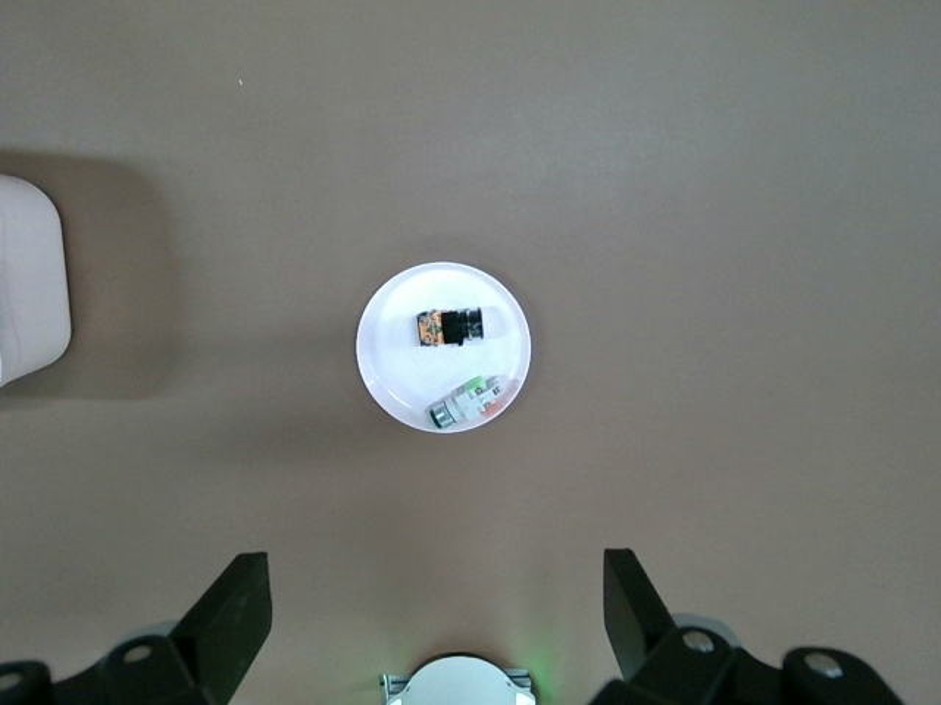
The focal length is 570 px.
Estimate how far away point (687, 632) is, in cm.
10.8
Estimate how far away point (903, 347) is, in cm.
62.2
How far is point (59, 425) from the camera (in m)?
0.641
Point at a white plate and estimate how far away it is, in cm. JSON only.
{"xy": [406, 375], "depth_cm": 62.3}
